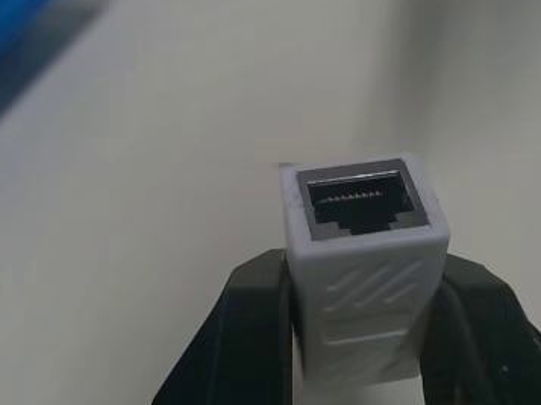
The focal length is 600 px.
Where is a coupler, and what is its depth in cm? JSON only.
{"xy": [362, 246], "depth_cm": 7.6}
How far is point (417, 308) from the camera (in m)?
0.08
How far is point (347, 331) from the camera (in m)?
0.09
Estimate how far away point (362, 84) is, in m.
0.19
